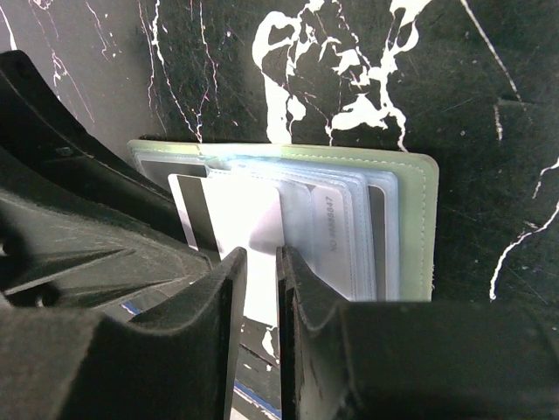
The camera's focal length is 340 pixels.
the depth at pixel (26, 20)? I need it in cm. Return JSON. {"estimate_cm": 18.7}
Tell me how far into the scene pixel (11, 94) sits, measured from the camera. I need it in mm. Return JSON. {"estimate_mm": 134}
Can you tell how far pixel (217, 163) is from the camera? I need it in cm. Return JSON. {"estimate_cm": 15.3}
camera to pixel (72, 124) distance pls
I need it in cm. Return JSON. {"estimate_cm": 15.6}
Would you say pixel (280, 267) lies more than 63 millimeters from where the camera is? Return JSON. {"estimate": true}
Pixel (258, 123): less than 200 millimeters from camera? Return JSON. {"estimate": true}
